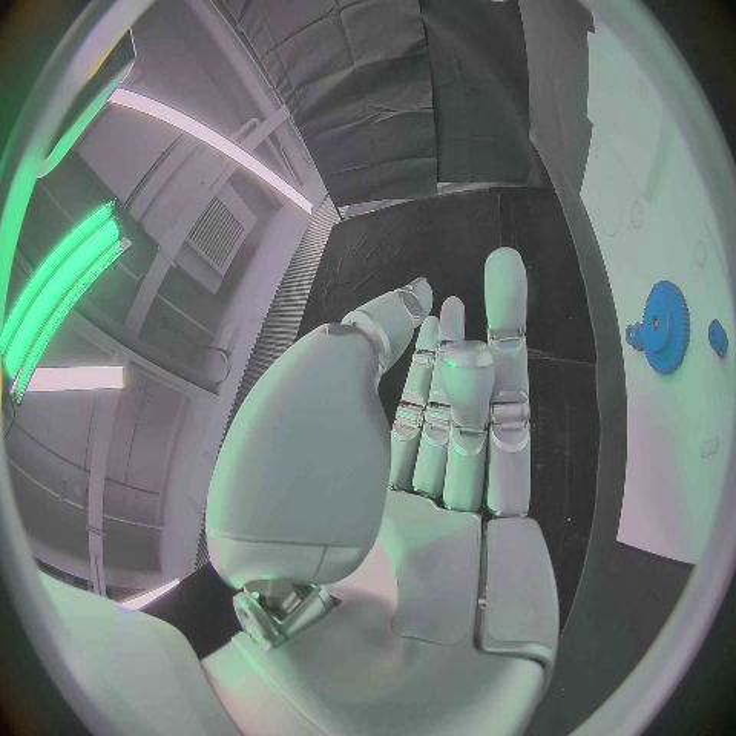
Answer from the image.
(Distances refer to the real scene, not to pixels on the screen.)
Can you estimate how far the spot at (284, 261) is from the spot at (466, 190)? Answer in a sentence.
In the real scene, the spot at (466, 190) and the spot at (284, 261) are separated by 140.8 cm, point to point.
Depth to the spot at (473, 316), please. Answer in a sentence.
The camera is separated from the spot at (473, 316) by 76.4 cm.
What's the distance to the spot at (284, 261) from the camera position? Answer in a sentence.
From the lens, the spot at (284, 261) is about 154.9 cm away.
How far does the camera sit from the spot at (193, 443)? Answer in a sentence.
Looking through the camera, the spot at (193, 443) is about 122.6 cm away.
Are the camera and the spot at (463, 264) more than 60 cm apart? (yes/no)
Yes
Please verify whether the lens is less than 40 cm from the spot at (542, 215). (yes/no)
No
